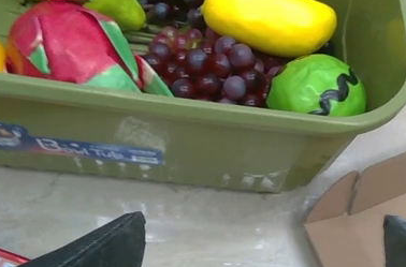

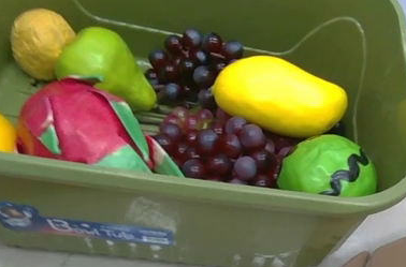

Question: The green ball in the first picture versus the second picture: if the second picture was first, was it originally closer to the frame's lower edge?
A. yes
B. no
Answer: A

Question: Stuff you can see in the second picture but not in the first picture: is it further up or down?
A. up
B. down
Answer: A

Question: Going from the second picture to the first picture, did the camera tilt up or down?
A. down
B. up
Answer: A

